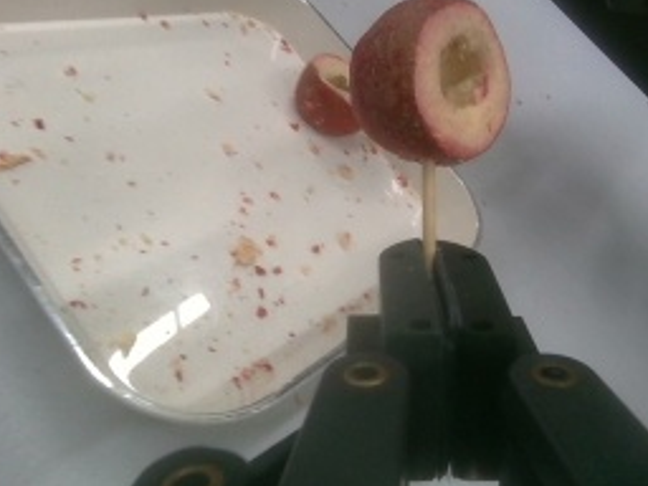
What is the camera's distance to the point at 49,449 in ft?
0.40

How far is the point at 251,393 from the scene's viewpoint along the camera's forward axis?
0.474 feet

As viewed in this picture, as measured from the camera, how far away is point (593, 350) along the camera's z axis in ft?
0.73

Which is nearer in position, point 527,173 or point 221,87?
point 221,87

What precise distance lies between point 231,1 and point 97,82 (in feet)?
0.25

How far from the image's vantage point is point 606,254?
270 millimetres

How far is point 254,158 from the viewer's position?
192 mm

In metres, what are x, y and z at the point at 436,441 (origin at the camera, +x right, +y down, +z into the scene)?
(0.016, 0.028, 0.075)

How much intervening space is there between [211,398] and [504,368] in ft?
0.28

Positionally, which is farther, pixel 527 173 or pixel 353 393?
pixel 527 173

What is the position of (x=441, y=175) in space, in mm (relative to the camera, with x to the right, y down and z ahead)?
(47, -27, 215)

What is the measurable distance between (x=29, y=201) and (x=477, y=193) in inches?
6.94

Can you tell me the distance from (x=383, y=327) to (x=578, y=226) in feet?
0.75

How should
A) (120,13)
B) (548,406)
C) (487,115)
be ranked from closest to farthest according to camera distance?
(548,406) → (487,115) → (120,13)

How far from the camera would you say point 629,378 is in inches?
8.75

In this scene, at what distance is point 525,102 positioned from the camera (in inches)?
12.75

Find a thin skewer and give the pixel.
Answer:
[426,211]

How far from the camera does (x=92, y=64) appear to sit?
0.18 m
